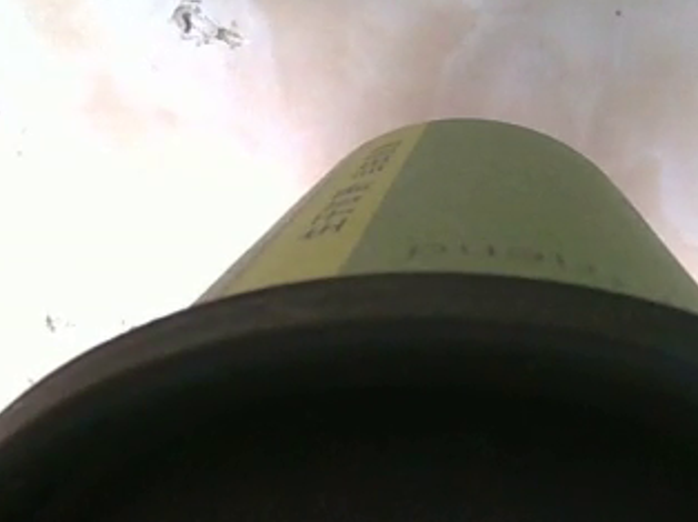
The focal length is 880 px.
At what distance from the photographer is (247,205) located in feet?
0.65

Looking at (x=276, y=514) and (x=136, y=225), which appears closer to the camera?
(x=276, y=514)

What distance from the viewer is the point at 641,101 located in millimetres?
181

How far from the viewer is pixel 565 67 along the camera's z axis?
181 millimetres

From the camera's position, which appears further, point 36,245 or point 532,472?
point 36,245

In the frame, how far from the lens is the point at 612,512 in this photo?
5.2 centimetres

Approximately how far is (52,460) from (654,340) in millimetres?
41

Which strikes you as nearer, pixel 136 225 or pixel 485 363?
pixel 485 363

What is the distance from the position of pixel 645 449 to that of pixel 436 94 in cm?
13.7

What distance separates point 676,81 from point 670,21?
1.2 centimetres

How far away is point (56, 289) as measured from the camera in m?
0.21

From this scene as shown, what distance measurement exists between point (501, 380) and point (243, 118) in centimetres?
14.5

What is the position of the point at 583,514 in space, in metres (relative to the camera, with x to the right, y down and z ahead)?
(0.014, 0.016, 0.052)

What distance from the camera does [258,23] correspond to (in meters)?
0.18

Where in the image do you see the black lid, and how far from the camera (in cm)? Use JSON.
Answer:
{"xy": [454, 498], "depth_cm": 5.2}

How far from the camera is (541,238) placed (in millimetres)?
83

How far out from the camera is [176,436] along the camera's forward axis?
0.06 m

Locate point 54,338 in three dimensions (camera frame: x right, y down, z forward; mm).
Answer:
(-69, 19, 214)
